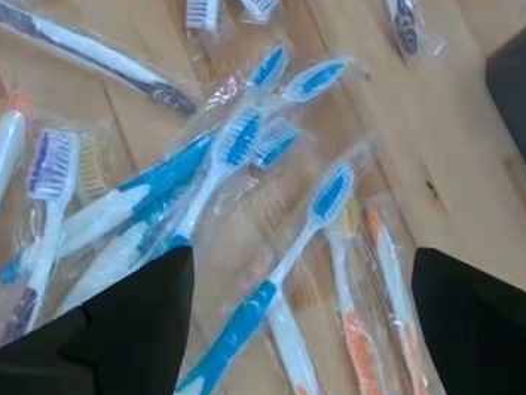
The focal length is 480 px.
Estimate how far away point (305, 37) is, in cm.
26.7
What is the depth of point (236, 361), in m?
0.22
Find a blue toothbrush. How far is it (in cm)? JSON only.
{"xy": [326, 205], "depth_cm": 22.4}
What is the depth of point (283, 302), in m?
0.23
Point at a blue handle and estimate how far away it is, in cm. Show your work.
Position in the image: (244, 324)
Edges: (203, 379), (274, 285)
Apparent size = √((274 - 203)² + (379 - 285)²) = 118 px
Real size ≈ 5.0 cm
Depth = focal length · real size / apparent size = 480 · 5.0 / 118 = 20.3 cm
